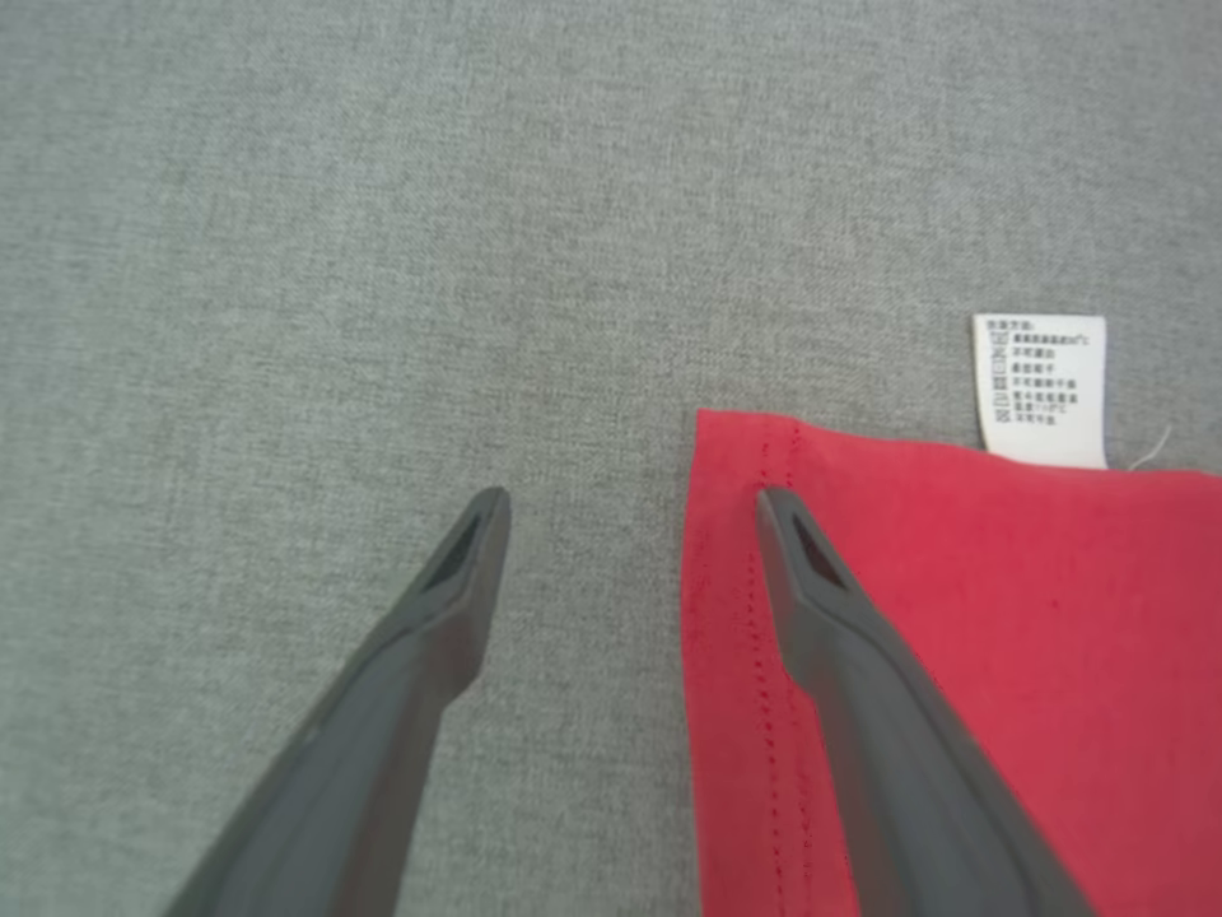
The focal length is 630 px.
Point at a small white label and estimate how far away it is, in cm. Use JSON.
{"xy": [1040, 352], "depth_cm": 11.8}
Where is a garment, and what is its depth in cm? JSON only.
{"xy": [1170, 625], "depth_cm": 10.4}
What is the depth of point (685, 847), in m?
0.102
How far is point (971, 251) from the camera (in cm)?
12.2
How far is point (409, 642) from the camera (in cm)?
7.4
